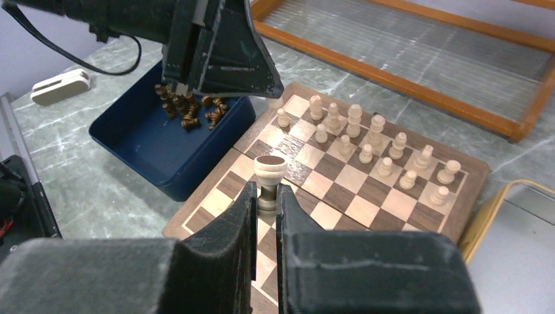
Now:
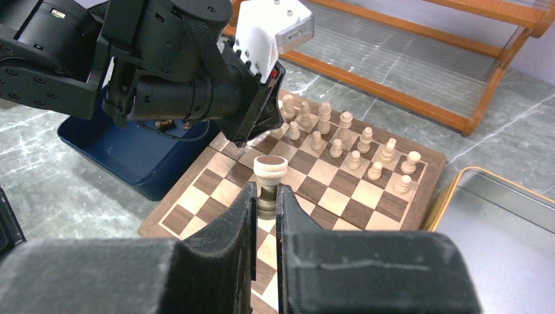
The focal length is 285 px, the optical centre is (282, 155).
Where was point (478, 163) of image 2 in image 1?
[527, 174]
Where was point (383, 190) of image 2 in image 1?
[417, 200]
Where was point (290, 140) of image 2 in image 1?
[317, 144]
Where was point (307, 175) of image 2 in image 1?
[334, 181]
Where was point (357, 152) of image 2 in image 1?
[389, 159]
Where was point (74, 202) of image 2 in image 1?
[104, 199]
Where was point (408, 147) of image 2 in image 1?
[446, 154]
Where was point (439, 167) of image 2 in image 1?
[481, 177]
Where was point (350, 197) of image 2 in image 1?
[380, 207]
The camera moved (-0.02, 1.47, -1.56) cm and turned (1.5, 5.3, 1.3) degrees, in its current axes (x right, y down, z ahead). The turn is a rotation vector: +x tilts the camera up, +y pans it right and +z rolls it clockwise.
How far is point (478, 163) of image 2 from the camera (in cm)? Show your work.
In image 1: (527, 174)
Lens distortion: small
With the camera's turn undone = (527, 174) rotated by (-1.5, -5.3, -1.3) degrees = (485, 175)
Disparity in y = 175 - 163 = 12 px
Pixels from centre = 175 - 155 = 20 px
Depth = (focal length * move down - pixels from centre * move ahead) / disparity = (285 * 1.47 - 20 * (-1.56)) / 12 = (418.95 - (-31.2)) / 12 = 450.15 / 12 = 37.5 cm
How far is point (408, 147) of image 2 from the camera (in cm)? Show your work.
In image 1: (446, 154)
Lens distortion: small
With the camera's turn undone = (446, 154) rotated by (-1.5, -5.3, -1.3) degrees = (413, 158)
Disparity in y = 158 - 147 = 11 px
Pixels from centre = 158 - 155 = 3 px
Depth = (focal length * move down - pixels from centre * move ahead) / disparity = (285 * 1.47 - 3 * (-1.56)) / 11 = (418.95 - (-4.68)) / 11 = 423.63 / 11 = 38.5 cm
